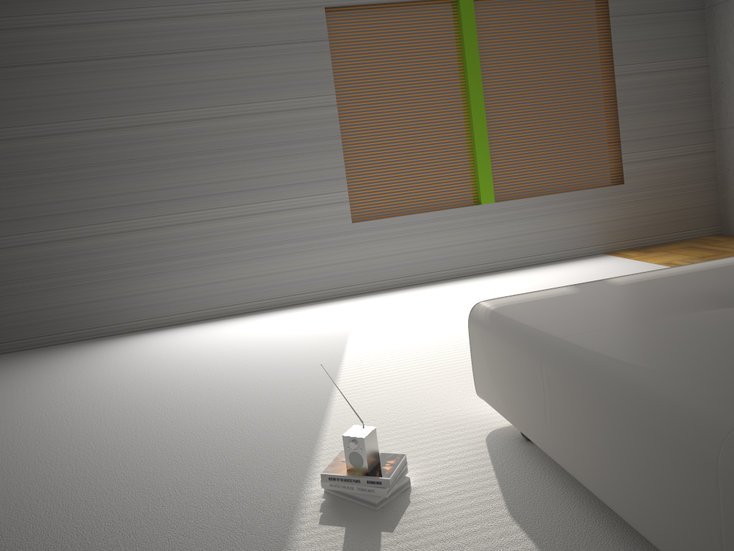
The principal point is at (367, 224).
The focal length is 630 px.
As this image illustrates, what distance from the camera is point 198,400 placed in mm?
3493

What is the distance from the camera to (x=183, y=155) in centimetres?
543

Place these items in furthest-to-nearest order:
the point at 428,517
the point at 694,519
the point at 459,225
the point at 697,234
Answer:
the point at 697,234, the point at 459,225, the point at 428,517, the point at 694,519

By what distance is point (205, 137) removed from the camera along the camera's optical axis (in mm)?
5463

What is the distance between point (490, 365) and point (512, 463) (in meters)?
0.38

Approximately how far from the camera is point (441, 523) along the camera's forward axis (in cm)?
203

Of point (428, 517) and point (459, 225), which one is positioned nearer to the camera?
point (428, 517)

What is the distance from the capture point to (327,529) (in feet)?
6.83

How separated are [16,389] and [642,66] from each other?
6.09 meters

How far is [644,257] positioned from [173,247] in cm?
427

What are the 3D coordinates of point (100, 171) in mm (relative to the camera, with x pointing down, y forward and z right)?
(-442, 5300, -2227)

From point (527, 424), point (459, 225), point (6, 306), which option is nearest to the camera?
point (527, 424)

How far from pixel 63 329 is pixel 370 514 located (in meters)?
4.09

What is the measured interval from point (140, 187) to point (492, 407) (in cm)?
384

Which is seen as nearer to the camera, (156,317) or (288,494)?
(288,494)

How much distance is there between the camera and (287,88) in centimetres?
558

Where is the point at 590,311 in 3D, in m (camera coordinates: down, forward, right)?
(0.32, 2.37, 0.84)

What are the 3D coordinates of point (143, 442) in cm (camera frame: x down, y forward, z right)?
(103, 301, -106)

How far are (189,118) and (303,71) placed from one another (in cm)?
107

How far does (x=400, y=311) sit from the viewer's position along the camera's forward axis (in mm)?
4978

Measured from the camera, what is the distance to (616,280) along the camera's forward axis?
112 inches

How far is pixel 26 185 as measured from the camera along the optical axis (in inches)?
204

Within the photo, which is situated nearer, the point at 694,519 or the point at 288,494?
the point at 694,519
